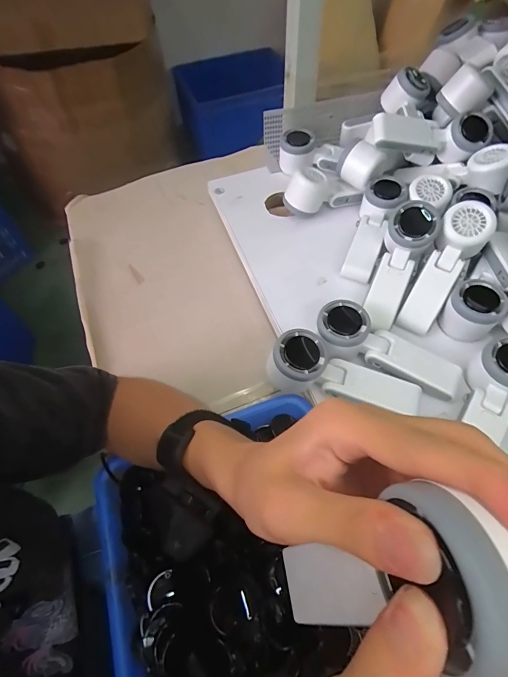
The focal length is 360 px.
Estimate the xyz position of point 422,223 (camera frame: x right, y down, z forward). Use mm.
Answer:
(206, -140, 437)

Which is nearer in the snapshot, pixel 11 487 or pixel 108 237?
pixel 11 487

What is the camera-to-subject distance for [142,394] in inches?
13.74

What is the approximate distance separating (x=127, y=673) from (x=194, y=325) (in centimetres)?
40.1

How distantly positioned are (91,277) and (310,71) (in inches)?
18.63

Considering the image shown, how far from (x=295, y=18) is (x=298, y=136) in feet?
0.49

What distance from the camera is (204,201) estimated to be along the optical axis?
653 millimetres

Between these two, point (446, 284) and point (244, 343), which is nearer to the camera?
point (446, 284)

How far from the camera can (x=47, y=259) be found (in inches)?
61.65

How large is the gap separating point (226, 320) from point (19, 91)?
1.23 meters

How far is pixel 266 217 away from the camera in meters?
0.56

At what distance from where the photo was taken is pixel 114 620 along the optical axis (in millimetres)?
323

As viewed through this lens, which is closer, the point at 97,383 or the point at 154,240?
the point at 97,383

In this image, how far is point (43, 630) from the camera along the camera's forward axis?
0.33 m

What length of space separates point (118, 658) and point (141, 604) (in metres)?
0.05

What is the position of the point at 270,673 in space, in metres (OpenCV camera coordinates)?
(0.014, 0.272, 0.290)

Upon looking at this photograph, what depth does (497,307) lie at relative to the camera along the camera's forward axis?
1.321ft

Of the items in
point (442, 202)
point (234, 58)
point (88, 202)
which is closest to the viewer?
point (442, 202)

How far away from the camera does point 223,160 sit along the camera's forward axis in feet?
2.34

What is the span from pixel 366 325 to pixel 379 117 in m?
0.32

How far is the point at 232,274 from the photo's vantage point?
577 millimetres

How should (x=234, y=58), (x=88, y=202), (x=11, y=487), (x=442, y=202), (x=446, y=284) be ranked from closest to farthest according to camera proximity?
1. (x=11, y=487)
2. (x=446, y=284)
3. (x=442, y=202)
4. (x=88, y=202)
5. (x=234, y=58)

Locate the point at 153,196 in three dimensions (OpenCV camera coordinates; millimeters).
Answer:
(-192, -272, 687)
